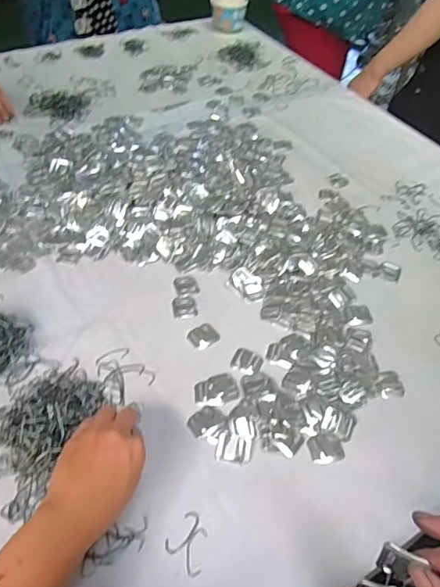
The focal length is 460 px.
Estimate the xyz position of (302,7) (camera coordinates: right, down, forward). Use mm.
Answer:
(237, -828, 1327)

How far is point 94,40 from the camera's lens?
118.0 centimetres

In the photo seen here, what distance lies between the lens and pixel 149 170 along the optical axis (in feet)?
2.44

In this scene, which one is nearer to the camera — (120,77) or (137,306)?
(137,306)

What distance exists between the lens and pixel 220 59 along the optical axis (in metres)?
1.14

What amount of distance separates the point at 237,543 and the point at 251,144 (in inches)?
26.81

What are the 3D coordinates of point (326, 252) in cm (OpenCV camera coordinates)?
(15.5, -6.0, 67.6)

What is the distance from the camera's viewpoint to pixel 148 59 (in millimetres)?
1122

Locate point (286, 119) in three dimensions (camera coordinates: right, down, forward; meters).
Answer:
(0.139, -0.364, 0.966)

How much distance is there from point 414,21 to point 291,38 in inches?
18.87

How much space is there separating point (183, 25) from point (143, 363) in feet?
3.58

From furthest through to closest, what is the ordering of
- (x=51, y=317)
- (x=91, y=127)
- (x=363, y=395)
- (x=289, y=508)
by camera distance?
(x=91, y=127) > (x=51, y=317) > (x=363, y=395) > (x=289, y=508)

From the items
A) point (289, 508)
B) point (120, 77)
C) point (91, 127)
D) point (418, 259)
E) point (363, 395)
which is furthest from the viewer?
point (120, 77)

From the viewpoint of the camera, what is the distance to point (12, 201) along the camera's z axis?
28.71 inches

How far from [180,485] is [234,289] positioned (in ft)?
0.89

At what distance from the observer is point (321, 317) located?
0.62m

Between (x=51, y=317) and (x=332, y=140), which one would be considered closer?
(x=51, y=317)

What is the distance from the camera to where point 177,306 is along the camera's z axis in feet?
2.05

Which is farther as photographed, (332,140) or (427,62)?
(427,62)

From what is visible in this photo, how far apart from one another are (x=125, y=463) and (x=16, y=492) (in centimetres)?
13.8

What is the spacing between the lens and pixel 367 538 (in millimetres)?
444

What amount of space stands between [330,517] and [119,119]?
2.633ft

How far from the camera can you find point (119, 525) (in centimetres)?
44.0
